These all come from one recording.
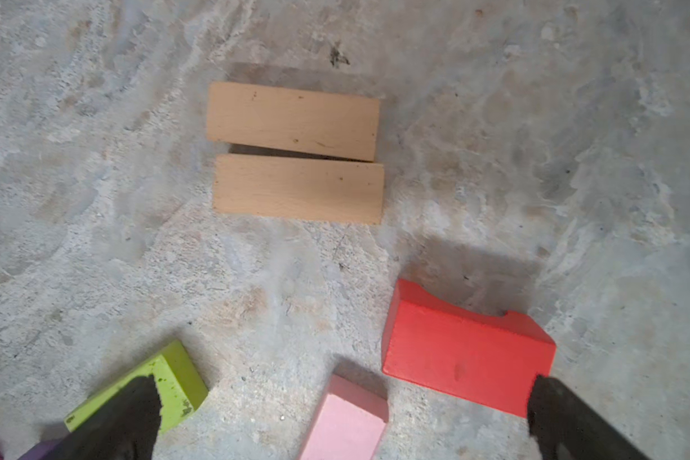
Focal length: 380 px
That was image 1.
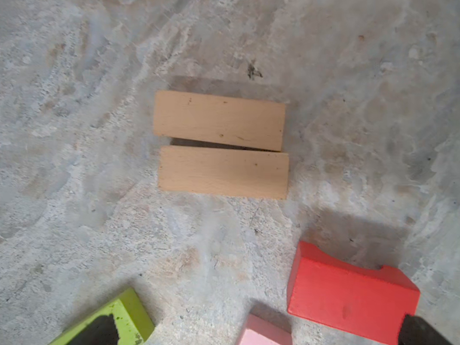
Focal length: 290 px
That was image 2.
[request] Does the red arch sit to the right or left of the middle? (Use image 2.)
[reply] right
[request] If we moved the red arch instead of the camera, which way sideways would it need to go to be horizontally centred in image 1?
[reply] left
